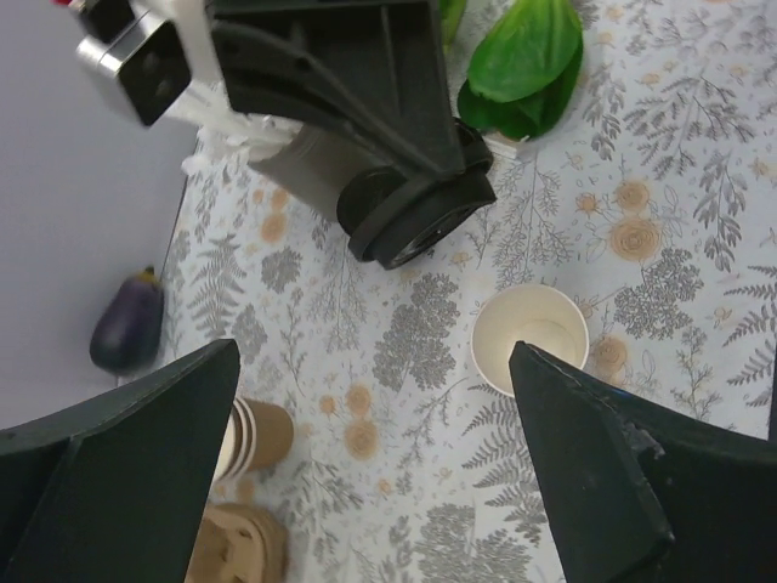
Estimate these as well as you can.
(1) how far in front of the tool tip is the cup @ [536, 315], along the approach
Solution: 179 millimetres.
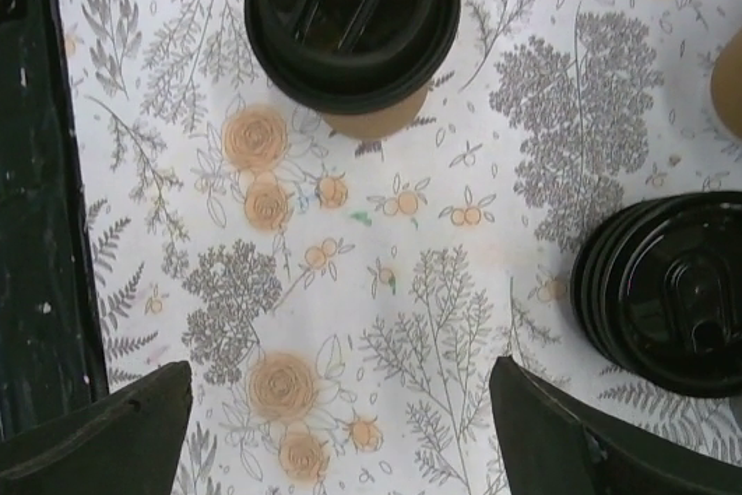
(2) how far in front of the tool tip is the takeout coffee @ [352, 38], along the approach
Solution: 133 millimetres.
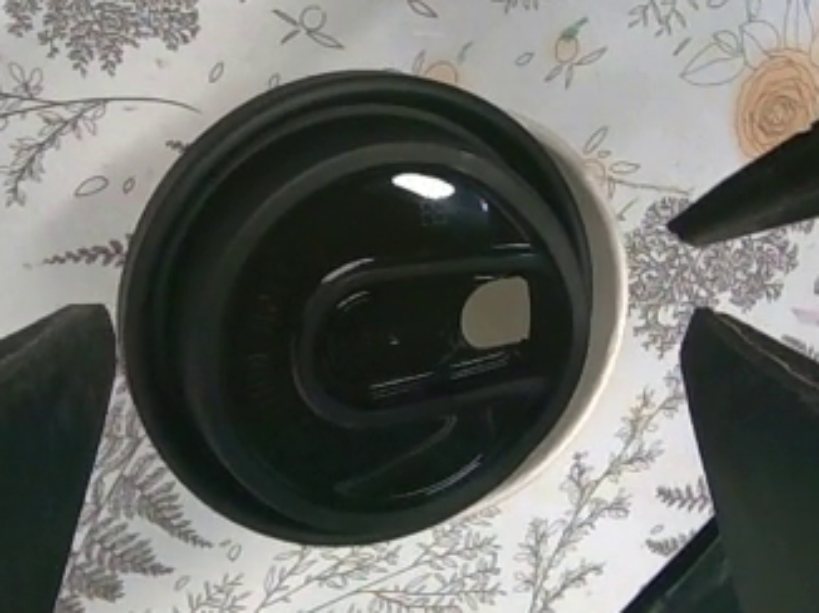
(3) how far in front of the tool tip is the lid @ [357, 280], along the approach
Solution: 13 millimetres.
